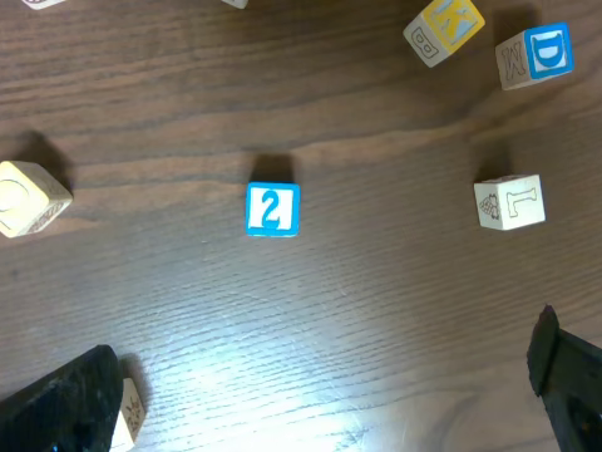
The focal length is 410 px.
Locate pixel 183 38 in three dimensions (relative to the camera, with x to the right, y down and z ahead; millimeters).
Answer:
(-70, -112, 245)

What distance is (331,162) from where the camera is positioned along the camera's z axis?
263 mm

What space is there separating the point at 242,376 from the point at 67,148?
0.582 ft

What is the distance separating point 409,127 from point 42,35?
226 mm

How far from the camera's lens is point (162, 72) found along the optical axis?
0.246m

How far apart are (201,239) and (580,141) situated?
272 millimetres

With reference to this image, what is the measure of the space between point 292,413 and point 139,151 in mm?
197

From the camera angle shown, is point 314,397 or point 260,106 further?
point 314,397

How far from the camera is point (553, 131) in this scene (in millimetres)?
278

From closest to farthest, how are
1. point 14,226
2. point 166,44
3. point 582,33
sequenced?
1. point 14,226
2. point 166,44
3. point 582,33

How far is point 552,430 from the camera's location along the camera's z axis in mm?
81

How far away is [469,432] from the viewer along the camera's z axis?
0.294 metres

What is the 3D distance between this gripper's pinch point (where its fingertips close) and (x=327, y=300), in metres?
0.178

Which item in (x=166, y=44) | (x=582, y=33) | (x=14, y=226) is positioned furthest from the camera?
(x=582, y=33)

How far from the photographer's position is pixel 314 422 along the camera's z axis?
0.280 meters

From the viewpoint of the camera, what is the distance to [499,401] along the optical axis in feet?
0.966

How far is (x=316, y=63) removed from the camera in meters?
0.255

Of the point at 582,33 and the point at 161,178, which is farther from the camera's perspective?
the point at 582,33

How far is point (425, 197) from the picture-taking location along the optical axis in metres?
0.272

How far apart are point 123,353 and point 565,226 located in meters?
0.315

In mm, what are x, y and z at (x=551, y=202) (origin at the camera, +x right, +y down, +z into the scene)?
(180, -17, 283)

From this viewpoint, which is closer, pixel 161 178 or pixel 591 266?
pixel 161 178

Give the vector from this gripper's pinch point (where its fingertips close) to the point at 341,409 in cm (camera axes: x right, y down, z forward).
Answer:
(2.5, 9.3, 18.6)

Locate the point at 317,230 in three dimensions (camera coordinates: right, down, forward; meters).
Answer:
(0.011, 0.003, 0.266)

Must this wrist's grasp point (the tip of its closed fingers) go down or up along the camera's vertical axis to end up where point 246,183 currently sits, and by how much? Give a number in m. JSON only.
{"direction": "up", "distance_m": 0.061}

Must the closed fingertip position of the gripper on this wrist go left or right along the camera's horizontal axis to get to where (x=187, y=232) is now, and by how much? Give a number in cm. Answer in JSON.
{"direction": "left", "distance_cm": 7.4}

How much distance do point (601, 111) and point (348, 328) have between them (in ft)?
0.782
